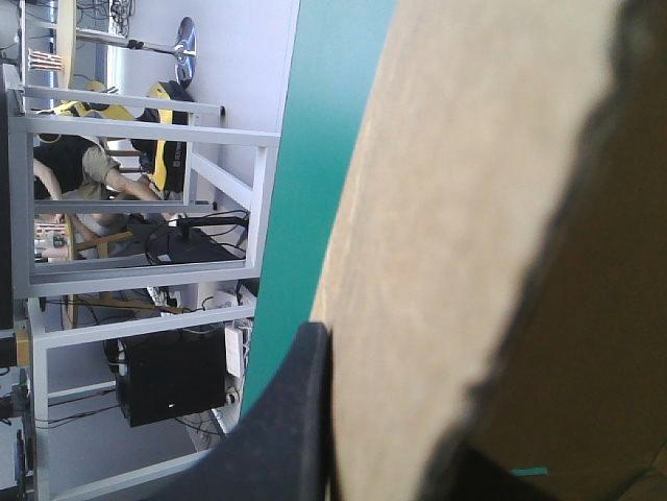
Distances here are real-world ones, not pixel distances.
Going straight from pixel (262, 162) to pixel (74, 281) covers 2.2 ft.
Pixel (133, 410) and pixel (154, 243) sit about 2.0 ft from each other.
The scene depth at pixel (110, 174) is 8.5 ft.
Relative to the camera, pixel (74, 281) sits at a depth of 4.9 ft.
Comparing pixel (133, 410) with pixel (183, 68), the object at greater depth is pixel (183, 68).
